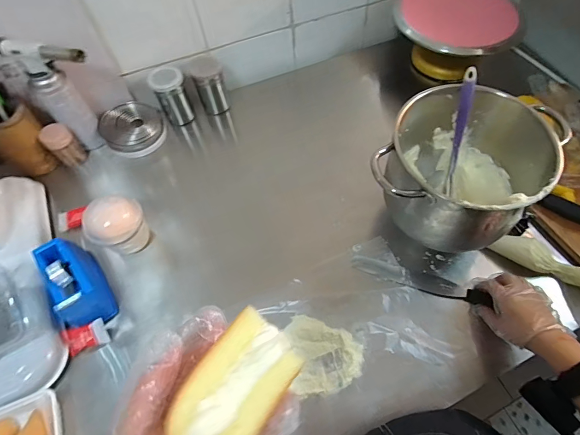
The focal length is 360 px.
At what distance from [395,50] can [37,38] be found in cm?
73.4

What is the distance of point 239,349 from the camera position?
0.646 feet

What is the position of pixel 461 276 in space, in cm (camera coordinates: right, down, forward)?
(30.3, 10.4, 61.4)

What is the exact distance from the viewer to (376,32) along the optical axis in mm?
922

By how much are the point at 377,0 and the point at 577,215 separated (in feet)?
2.121

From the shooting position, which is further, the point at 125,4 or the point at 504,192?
the point at 125,4

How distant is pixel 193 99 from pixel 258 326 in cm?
73.9

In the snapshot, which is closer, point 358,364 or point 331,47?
point 358,364

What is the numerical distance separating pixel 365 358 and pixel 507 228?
1.151ft

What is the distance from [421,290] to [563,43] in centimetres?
68.6

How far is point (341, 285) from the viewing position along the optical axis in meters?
0.618

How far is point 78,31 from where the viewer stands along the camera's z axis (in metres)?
0.686

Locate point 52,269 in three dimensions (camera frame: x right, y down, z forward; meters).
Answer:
(-0.356, 0.079, 0.587)

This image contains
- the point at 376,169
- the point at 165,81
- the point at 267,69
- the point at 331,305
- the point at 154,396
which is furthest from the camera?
the point at 267,69

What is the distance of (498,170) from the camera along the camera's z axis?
60.4cm

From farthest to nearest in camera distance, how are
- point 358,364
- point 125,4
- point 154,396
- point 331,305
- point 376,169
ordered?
point 125,4
point 331,305
point 358,364
point 376,169
point 154,396

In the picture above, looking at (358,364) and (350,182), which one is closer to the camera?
(358,364)

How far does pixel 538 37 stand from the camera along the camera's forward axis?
856mm

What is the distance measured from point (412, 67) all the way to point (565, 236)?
0.525 meters

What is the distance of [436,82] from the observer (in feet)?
2.863

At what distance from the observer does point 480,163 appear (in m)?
0.625

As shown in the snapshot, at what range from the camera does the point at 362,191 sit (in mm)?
798

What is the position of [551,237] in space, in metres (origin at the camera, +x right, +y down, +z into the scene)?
(0.481, 0.037, 0.626)
